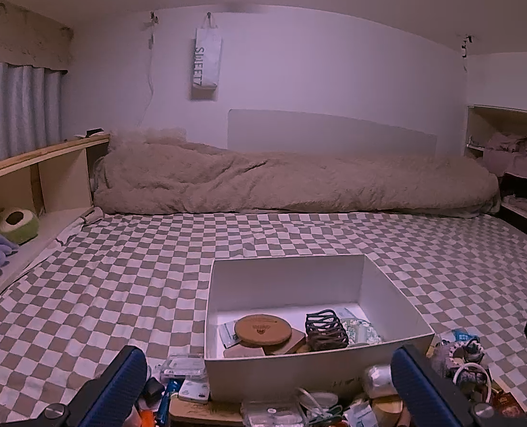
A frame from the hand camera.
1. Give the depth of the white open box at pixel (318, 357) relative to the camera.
roughly 11.8 in
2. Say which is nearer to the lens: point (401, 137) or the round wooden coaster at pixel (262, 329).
the round wooden coaster at pixel (262, 329)
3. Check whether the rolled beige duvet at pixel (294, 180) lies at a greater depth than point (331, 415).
yes
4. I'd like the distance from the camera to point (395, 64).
roughly 51.7 in
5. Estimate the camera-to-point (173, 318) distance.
roughly 20.6 in
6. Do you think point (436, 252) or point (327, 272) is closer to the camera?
point (327, 272)
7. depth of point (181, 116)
roughly 51.3 in
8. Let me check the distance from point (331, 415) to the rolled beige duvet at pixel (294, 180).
roughly 38.4 in
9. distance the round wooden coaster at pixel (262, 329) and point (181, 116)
roughly 44.9 in
